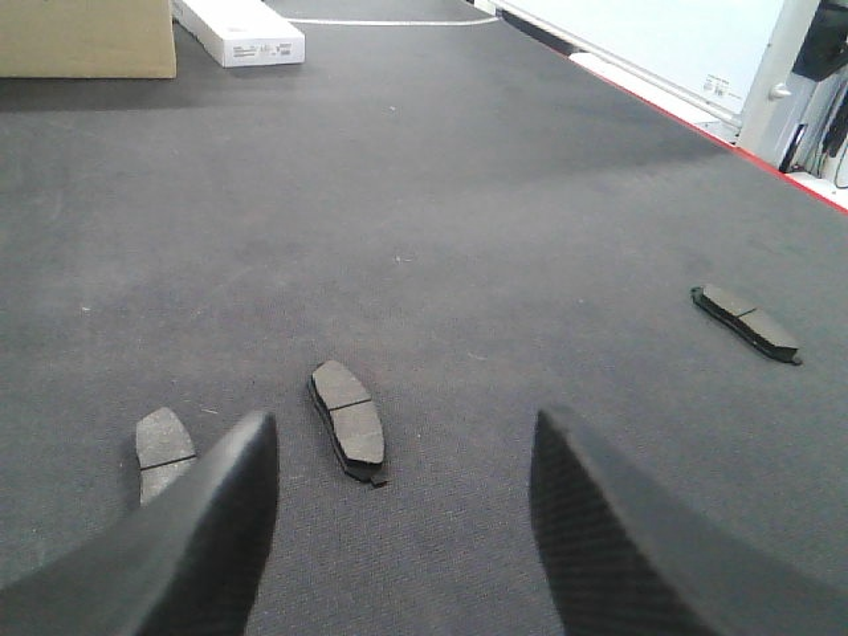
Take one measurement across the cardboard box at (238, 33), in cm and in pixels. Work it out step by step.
Actual span ~ 19.7 cm
Edge pixels: (192, 33), (302, 33)
Span in the image = 302 - 192 = 110 px
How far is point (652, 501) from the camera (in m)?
0.089
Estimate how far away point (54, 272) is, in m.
0.564
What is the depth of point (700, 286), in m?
0.657
